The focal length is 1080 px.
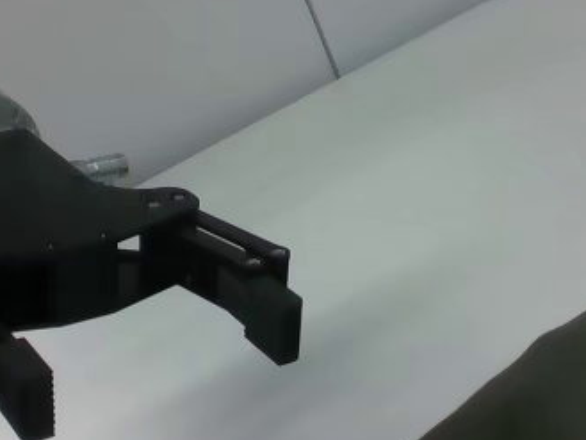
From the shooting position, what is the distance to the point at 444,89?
78.1 cm

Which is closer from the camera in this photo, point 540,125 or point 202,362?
point 202,362

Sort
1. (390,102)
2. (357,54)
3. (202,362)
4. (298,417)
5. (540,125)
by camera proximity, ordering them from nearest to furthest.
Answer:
(298,417), (202,362), (540,125), (390,102), (357,54)

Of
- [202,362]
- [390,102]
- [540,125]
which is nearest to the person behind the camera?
[202,362]

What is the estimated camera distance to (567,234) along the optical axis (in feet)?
1.76

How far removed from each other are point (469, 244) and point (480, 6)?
405mm

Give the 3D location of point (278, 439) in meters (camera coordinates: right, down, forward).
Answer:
(-0.006, 0.096, 0.479)

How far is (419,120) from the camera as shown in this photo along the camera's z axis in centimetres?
75.2

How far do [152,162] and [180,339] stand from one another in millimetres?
310

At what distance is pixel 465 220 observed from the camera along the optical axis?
0.59 meters

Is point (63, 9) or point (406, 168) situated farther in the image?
point (63, 9)

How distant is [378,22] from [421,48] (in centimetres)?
5.6

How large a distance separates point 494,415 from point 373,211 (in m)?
0.23

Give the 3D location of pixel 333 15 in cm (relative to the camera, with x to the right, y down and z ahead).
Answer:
(3.4, -17.2, 90.3)

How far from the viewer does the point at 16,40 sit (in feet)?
2.69

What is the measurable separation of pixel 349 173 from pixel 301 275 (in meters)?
0.13

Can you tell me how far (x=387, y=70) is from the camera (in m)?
0.87

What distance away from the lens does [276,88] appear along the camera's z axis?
2.969 ft

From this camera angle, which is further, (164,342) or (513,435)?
(164,342)

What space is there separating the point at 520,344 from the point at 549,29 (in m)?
0.40

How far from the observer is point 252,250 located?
334 millimetres

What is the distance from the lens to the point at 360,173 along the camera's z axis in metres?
0.71

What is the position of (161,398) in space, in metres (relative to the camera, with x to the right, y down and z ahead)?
(-0.067, 0.091, 0.552)
